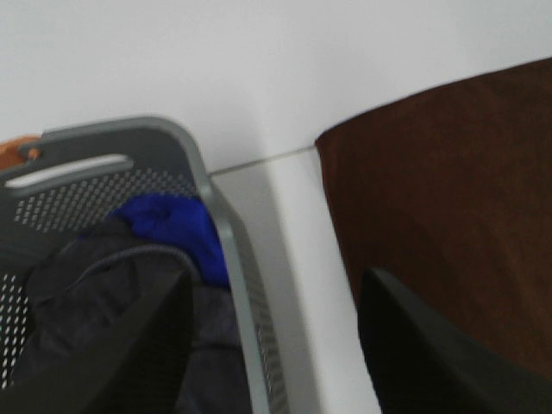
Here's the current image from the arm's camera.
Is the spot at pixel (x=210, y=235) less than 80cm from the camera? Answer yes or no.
Yes
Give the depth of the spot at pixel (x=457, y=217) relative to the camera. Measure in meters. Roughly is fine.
Around 0.44m.
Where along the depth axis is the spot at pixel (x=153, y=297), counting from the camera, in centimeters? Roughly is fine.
I'd estimate 10cm.
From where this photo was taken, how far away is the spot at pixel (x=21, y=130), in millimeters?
The depth is 577mm.
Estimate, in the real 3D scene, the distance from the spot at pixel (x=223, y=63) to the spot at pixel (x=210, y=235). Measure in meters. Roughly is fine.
The distance is about 0.26m.
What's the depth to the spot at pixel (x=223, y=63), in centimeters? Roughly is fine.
It's about 56cm away.
